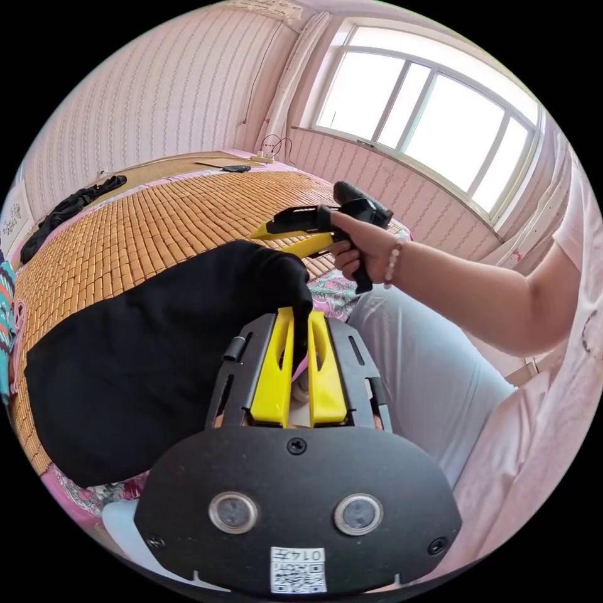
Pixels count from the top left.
How much farther the surface at (444,227) is than the surface at (364,407) from the camera: 114cm.
Relative to the camera, the surface at (184,373) sits at a depth of 19cm.
The depth of the surface at (419,374) is 24cm.
